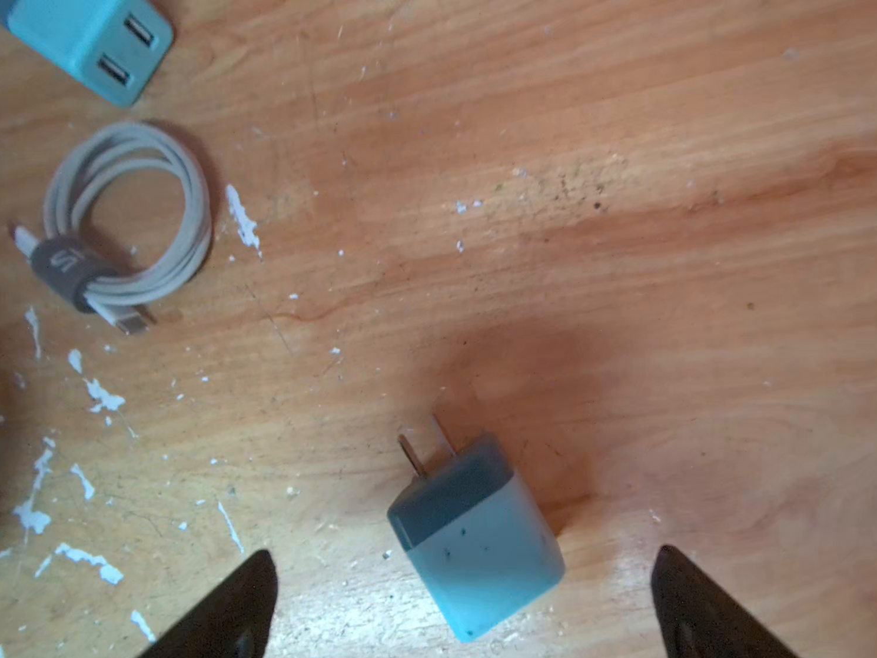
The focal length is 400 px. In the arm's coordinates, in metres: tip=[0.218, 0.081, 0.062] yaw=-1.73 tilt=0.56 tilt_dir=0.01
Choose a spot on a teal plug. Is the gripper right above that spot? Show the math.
Teal plug: pixel (465, 518)
Going straight down, the gripper lands at: (478, 531)
Offset right in the picture ≈ -0.004 m
Offset up in the picture ≈ 0.003 m
Picture right, in the arm's axes = (cos(yaw), sin(yaw)) = (cos(-1.73), sin(-1.73)) = (-0.159, -0.987)
Picture up, in the arm's axes = (-sin(yaw), cos(yaw)) = (0.987, -0.159)
Move = offset right * picture right + offset up * picture up = -0.004 * (-0.159, -0.987) + 0.003 * (0.987, -0.159) = (0.004, 0.003) m
Goal = tip + move = (0.218, 0.081) + (0.004, 0.003) = (0.222, 0.084) m
Length of the move = sqrt(0.004^2 + 0.003^2) = 0.005 m
Lined up (within 0.02 m)? 0.005 < 0.02, so yes
